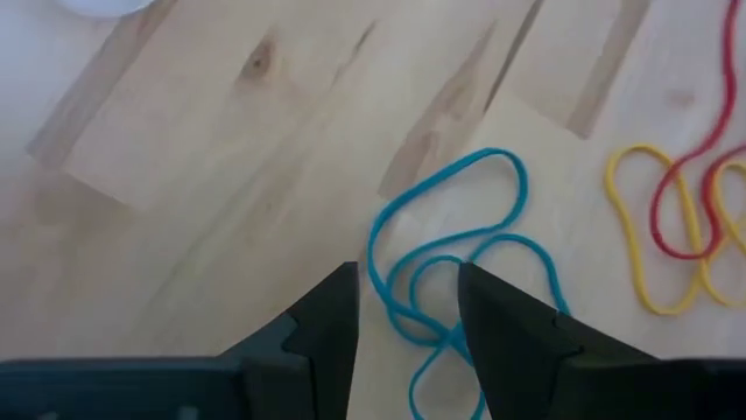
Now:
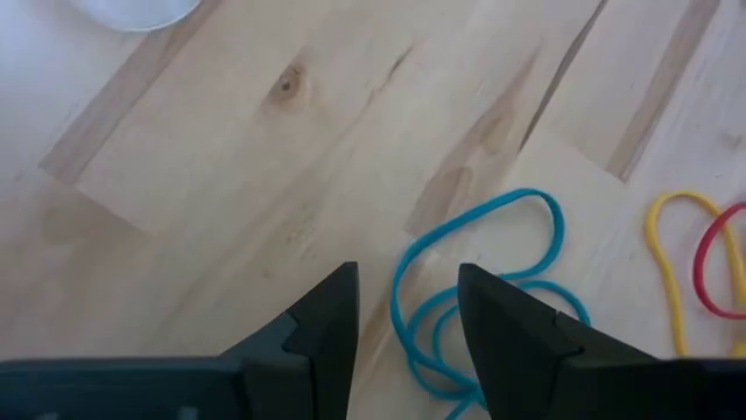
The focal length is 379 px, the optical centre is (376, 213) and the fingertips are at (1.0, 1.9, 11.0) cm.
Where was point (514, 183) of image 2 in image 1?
[480, 143]
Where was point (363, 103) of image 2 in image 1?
[331, 77]
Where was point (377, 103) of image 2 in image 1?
[345, 77]
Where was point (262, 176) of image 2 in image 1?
[241, 150]
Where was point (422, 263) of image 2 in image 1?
[395, 223]
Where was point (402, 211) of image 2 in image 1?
[375, 177]
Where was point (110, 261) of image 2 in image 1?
[101, 239]
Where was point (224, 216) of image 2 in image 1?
[206, 190]
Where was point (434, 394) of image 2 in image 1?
[413, 342]
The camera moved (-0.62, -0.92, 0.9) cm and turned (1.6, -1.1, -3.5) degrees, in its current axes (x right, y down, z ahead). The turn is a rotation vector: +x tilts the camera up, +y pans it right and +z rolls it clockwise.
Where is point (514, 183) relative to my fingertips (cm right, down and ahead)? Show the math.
Same point in image 1: (480, 143)
Lens distortion: small
Corrected for the turn = (480, 143) rotated by (-1.6, 1.1, 3.5) degrees = (491, 160)
Parallax in x = 491 − 514 = -23 px
Pixels from centre = 491 − 376 = 115 px
Depth = (focal length × move right − pixels from centre × move ahead) / parallax = (379 × (-0.62) − 115 × 0.9) / (-23) = (-234.98 − 103.5) / (-23) = -338.48 / (-23) = 14.7 cm
Right of the camera = (x − centre x) × depth / focal length = (514 − 376) × 14.7 / 379 = 5.4 cm
Down from the camera = (y − centre y) × depth / focal length = (183 − 213) × 14.7 / 379 = -1.2 cm
From the fingertips = (right, down, depth) − fingertips = (5.4, -1.2, 14.7) − (1.0, 1.9, 11.0) = (4.4, -3.1, 3.7) cm
Between the fingers? no
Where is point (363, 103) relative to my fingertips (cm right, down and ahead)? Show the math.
Same point in image 1: (331, 77)
Lens distortion: small
Corrected for the turn = (331, 77) rotated by (-1.6, 1.1, 3.5) degrees = (347, 87)
Parallax in x = 347 − 363 = -16 px
Pixels from centre = 347 − 376 = -29 px
Depth = (focal length × move right − pixels from centre × move ahead) / parallax = (379 × (-0.62) − (-29) × 0.9) / (-16) = (-234.98 − (-26.1)) / (-16) = -208.88 / (-16) = 13.1 cm
Right of the camera = (x − centre x) × depth / focal length = (363 − 376) × 13.1 / 379 = -0.4 cm
Down from the camera = (y − centre y) × depth / focal length = (103 − 213) × 13.1 / 379 = -3.8 cm
From the fingertips = (right, down, depth) − fingertips = (-0.4, -3.8, 13.1) − (1.0, 1.9, 11.0) = (-1.4, -5.7, 2.1) cm
Between the fingers? no
